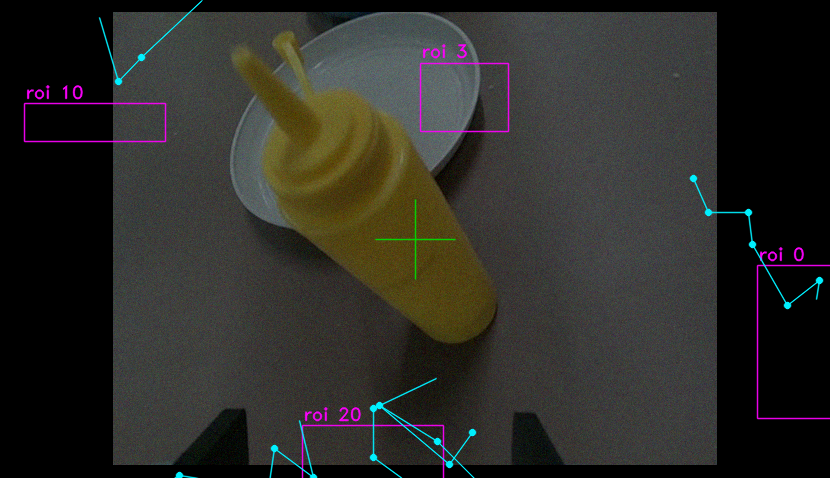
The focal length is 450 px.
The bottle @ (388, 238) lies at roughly 14.2 cm from the camera.
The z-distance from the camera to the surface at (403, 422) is 23.6 cm.
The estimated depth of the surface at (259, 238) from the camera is 33.7 cm.
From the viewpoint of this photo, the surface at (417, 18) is 35.1 cm away.
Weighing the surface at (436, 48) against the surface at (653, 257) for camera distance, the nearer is the surface at (653, 257).
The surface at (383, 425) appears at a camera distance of 23.8 cm.
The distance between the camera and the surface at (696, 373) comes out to 19.9 cm.
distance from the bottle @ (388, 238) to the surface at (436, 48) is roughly 24.7 cm
